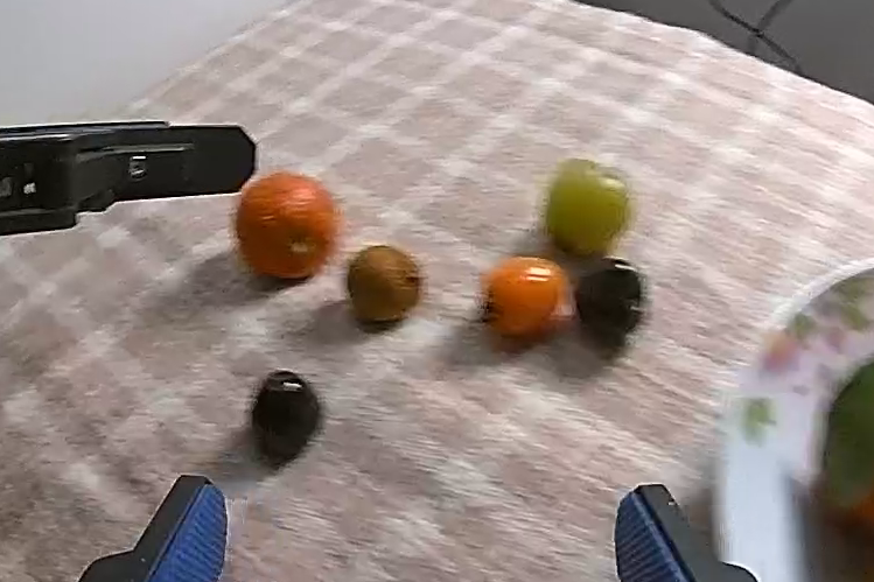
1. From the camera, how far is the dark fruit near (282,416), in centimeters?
20.6
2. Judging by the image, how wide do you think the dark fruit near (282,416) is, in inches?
0.9
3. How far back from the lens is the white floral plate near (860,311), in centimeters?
18.8
